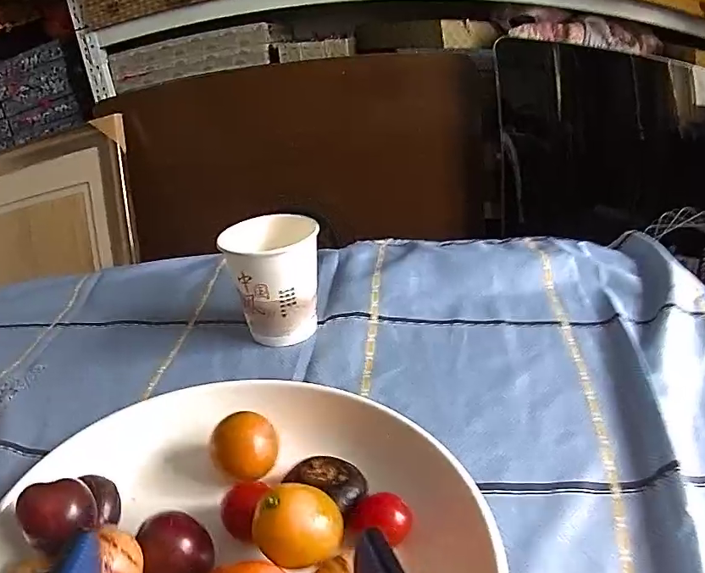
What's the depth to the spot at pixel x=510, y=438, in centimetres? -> Approximately 29.9 cm.
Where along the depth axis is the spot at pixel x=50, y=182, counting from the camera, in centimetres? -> It's 115.8 cm away.
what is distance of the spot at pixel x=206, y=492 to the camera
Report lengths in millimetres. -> I'd estimate 260 mm.
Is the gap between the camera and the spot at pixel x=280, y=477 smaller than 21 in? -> Yep.
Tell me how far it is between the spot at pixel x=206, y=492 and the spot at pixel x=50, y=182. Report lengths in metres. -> 1.189 m or so.
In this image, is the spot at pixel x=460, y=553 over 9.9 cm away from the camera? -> Yep.
